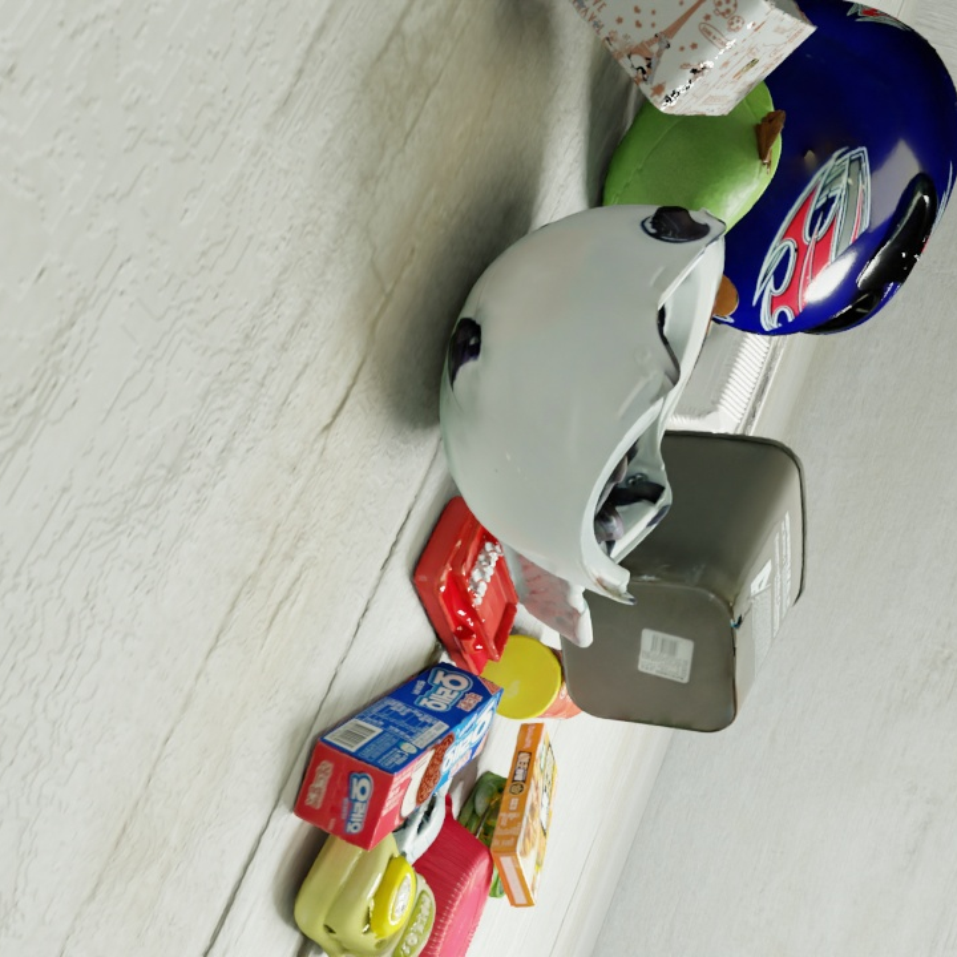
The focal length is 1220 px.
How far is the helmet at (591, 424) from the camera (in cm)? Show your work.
Edges: (649, 205), (566, 582)
Physical size parallel to the image plane ~ 23.8 cm
Size in the image = sqrt((649 - 566)**2 + (582 - 205)**2) = 386 px
Distance = focal length * physical size / size in the image = 1220 * 23.8 / 386 = 75.2 cm
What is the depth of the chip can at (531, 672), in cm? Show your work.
Edges: (481, 674), (581, 711)
Physical size parallel to the image plane ~ 9.9 cm
Size in the image = sqrt((581 - 481)**2 + (711 - 674)**2) = 107 px
Distance = focal length * physical size / size in the image = 1220 * 9.9 / 107 = 112.9 cm
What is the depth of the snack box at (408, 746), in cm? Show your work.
Edges: (312, 825), (478, 676)
Physical size parallel to the image plane ~ 15.1 cm
Size in the image = sqrt((478 - 312)**2 + (825 - 676)**2) = 223 px
Distance = focal length * physical size / size in the image = 1220 * 15.1 / 223 = 82.6 cm
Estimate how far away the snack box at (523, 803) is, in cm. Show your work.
Edges: (541, 722), (511, 905)
Physical size parallel to the image plane ~ 16.6 cm
Size in the image = sqrt((541 - 511)**2 + (905 - 722)**2) = 185 px
Distance = focal length * physical size / size in the image = 1220 * 16.6 / 185 = 109.5 cm
